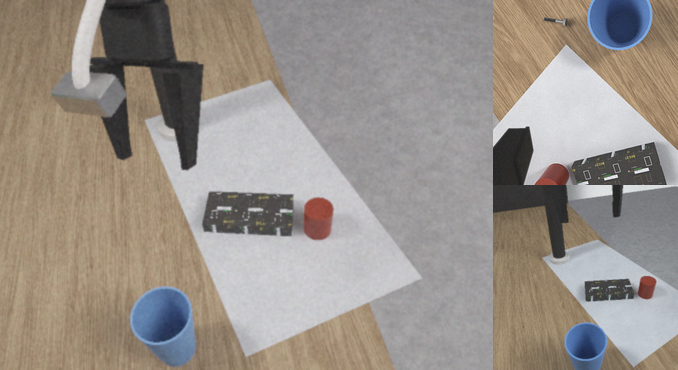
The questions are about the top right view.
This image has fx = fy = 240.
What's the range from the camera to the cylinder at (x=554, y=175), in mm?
432 mm
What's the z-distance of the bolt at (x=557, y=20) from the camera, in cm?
42.5 cm
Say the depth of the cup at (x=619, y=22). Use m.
0.410 m
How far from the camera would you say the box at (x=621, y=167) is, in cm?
42.4 cm
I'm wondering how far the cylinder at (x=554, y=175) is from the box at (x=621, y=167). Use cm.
12.2 cm
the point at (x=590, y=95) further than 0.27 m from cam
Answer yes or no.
yes
